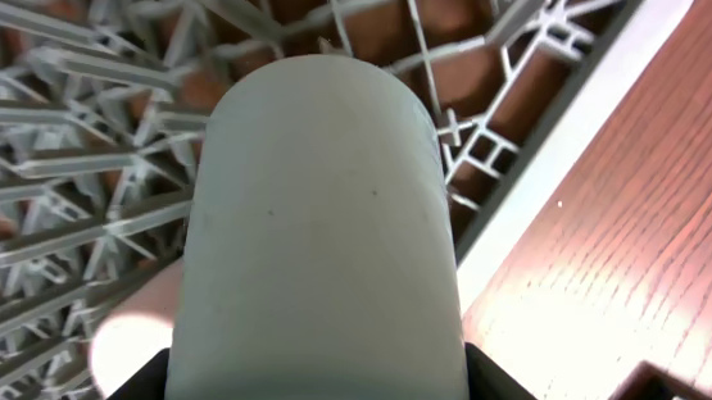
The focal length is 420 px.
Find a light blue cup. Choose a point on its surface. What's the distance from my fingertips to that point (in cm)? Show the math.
Where the fingertips would meet: at (323, 381), depth ≈ 9.5 cm
Light blue cup: at (317, 231), depth ≈ 7.6 cm
Forward = object depth - fingertip depth = 7.6 - 9.5 = -1.9 cm
Right of the fingertips ≈ -0.1 cm
Down from the fingertips ≈ -3.4 cm
Total distance = sqrt(forward^2 + right^2 + down^2) = sqrt((-1.9)^2 + (-0.1)^2 + (-3.4)^2) = 3.9 cm
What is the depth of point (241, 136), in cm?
9.2
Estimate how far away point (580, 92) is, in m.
0.19
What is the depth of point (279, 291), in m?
0.07
